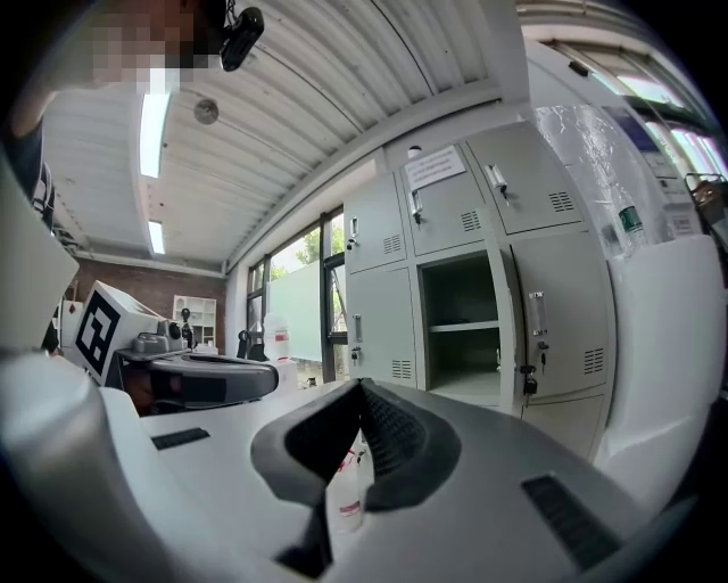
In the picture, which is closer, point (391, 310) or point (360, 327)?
point (391, 310)

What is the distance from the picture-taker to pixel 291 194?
187.4 centimetres

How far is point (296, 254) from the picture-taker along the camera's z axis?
2436mm

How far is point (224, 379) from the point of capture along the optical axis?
10.1 centimetres

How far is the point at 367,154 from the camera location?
135.0cm

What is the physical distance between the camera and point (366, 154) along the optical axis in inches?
53.51

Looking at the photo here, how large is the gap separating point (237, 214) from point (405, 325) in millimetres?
2917

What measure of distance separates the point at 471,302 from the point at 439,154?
0.672m

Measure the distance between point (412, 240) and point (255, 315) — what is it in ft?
11.297

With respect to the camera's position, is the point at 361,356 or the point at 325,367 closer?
the point at 361,356

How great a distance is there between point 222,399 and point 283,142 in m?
2.051

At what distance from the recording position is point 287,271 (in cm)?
254.2

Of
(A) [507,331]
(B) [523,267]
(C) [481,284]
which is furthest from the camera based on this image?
(C) [481,284]

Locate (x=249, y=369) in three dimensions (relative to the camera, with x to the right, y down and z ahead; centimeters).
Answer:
(-9.2, 6.2, 11.7)

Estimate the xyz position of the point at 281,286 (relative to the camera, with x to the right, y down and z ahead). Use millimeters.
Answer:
(-1284, -95, 2534)

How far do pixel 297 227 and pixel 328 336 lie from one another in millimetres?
1557

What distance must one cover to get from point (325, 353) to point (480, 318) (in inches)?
61.34

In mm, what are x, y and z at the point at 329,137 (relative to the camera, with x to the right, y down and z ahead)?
(-330, -1485, 1301)

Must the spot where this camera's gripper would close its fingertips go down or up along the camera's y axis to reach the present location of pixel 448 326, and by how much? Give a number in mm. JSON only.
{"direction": "down", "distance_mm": 55}

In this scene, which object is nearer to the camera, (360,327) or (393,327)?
(393,327)

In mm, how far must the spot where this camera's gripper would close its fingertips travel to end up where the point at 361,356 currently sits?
570

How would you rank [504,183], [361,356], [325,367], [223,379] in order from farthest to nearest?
[325,367] → [361,356] → [504,183] → [223,379]

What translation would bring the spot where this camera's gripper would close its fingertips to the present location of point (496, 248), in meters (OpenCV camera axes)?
(0.217, -0.122, 0.122)

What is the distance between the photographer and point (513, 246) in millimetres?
385

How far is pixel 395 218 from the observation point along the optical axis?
24.80 inches

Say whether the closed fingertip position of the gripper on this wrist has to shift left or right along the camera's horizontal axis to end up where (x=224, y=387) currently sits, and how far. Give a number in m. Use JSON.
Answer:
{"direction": "left", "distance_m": 0.098}

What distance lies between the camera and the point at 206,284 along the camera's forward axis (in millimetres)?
3195
